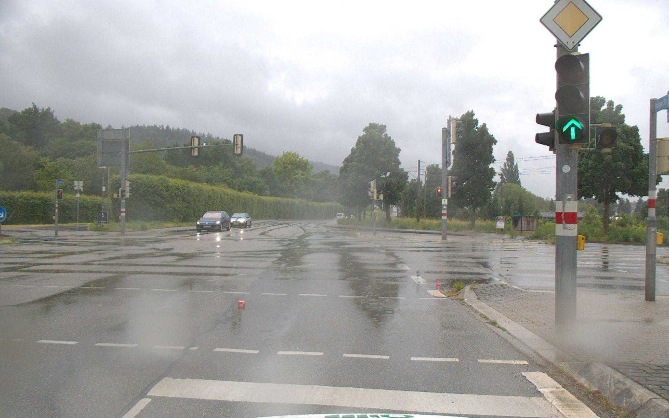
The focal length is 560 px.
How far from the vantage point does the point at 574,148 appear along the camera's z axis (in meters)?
40.2

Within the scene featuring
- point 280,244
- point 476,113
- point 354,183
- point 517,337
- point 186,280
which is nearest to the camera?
point 517,337

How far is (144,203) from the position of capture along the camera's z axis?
158 feet

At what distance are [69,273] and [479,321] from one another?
9.66 metres

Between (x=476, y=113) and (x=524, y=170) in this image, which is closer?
(x=524, y=170)

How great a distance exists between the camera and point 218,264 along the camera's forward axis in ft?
50.2

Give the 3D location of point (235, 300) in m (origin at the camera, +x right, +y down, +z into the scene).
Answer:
(-1.73, 1.49, 9.30)

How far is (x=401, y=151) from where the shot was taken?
2155 inches

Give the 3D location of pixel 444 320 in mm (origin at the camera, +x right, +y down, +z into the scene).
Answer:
(1457, 1521, 7840)

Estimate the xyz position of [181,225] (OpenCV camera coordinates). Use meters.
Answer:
(-13.18, 1.58, 46.68)

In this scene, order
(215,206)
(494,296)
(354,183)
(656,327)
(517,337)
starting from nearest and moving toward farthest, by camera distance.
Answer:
(517,337) → (656,327) → (494,296) → (354,183) → (215,206)

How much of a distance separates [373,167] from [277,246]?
109ft

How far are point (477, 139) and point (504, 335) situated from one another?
39.1 meters

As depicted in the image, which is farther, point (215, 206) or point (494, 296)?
point (215, 206)

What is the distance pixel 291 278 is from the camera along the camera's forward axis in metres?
12.3

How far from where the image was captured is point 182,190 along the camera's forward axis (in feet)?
172

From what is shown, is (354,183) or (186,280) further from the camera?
(354,183)

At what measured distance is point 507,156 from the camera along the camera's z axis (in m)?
7.93

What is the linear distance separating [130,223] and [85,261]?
28794 millimetres

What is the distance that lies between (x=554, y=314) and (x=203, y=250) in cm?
1479

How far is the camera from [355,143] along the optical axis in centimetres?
6523

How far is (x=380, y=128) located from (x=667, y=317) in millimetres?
46891

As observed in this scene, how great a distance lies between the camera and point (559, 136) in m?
7.80
